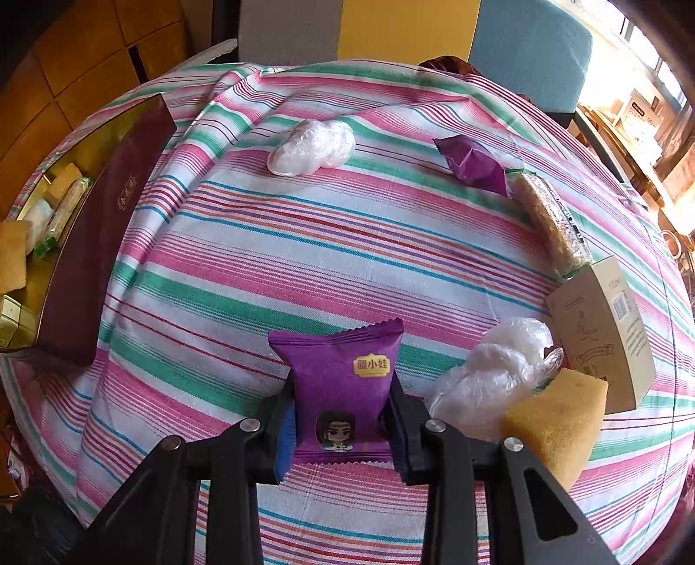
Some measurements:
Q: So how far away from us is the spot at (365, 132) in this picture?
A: 20.3 centimeters
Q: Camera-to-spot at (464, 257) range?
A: 16.4 centimeters
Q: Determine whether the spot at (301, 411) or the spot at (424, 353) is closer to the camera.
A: the spot at (301, 411)
